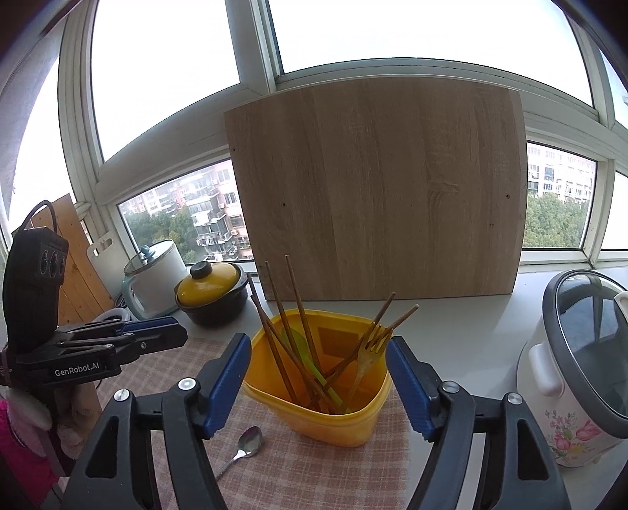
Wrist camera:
Q1. Compute the depth of the yellow-lidded black pot near (x=212, y=294) in camera coordinates.
A1. Around 44.3 centimetres

Q2. From the camera, how far is the metal spoon near (x=249, y=441)?
A2. Around 25.6 centimetres

Q3. What's the straight distance from the white lidded pot near (x=156, y=274) over to the yellow-lidded black pot near (x=212, y=294)?
A3. Around 19.6 centimetres

Q4. Which of the golden fork near (x=373, y=346) and the large wooden board near (x=376, y=189) is the camera farther from?
A4. The large wooden board

Q5. Could you check if the yellow tub near (x=353, y=423) is closer to the camera than 33 centimetres? Answer yes or no.
A5. Yes

Q6. How far does the camera sit from the green utensil near (x=308, y=362)?
A6. Around 26.5 centimetres

